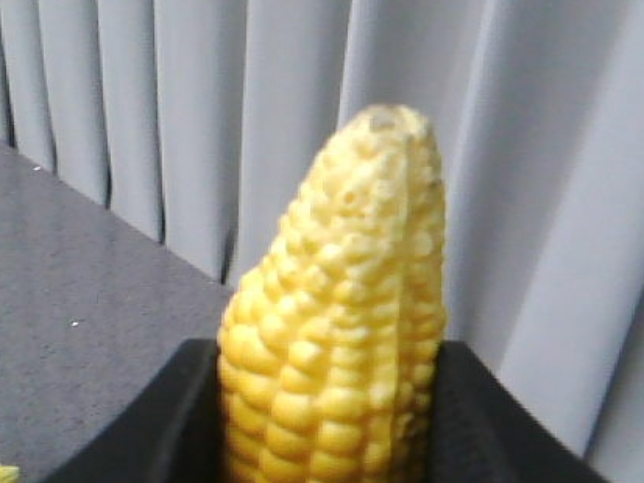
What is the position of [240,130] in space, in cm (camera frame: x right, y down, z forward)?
(-8.9, -12.2, 83.7)

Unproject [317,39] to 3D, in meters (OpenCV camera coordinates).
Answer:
(-0.004, -0.180, 0.676)

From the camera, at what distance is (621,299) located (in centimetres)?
58.6

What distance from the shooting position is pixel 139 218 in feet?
3.402

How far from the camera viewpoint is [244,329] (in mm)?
107

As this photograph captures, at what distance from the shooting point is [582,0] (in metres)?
0.508

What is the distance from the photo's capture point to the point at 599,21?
510 mm

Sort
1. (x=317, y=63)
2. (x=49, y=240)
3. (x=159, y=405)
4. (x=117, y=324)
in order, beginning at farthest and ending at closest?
(x=49, y=240) → (x=117, y=324) → (x=317, y=63) → (x=159, y=405)

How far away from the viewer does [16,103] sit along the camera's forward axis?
3.605 ft

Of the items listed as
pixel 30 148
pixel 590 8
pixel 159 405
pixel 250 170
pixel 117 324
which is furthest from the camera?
pixel 30 148

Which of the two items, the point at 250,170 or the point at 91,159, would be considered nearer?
the point at 250,170

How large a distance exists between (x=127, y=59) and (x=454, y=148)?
0.434m

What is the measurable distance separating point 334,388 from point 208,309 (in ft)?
2.776

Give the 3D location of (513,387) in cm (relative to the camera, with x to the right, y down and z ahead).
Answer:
(17.3, 13.2, 70.5)

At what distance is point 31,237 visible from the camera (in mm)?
1035

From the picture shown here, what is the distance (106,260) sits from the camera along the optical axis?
1.003 metres

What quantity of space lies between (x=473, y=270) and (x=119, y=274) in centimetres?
49.2

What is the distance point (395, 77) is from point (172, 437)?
57.2cm

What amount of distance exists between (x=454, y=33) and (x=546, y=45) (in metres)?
0.082

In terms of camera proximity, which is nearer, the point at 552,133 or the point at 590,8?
the point at 590,8

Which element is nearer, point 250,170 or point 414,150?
point 414,150

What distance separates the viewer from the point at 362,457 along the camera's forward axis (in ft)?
0.332

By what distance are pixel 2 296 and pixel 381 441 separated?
0.917 metres
